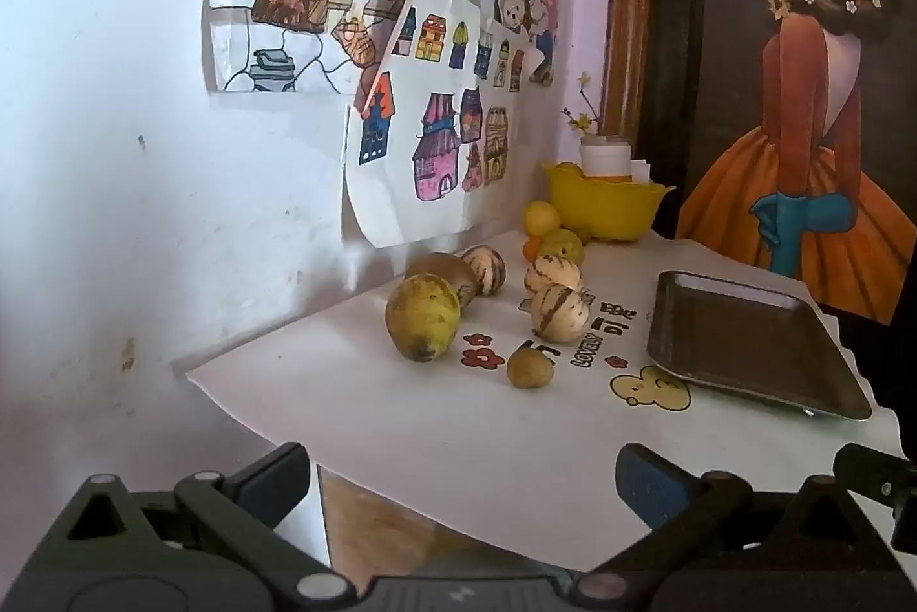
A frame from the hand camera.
Operator: Before I do anything, I need to know how wide the small brown fruit located at (529, 368) is.
Robot: around 3.0cm
Operator: Camera distance of the small brown fruit located at (529, 368)?
Robot: around 30.1cm
Operator: Is the yellow bowl located at (607, 205) farther from the camera than the empty metal tray located at (755, 345), or is it the other way around?
Robot: the yellow bowl
Operator: I need the actual distance from the big yellow-green mango located at (422, 319) to the empty metal tray located at (755, 345), not the on-screen one.
Robot: around 33.1cm
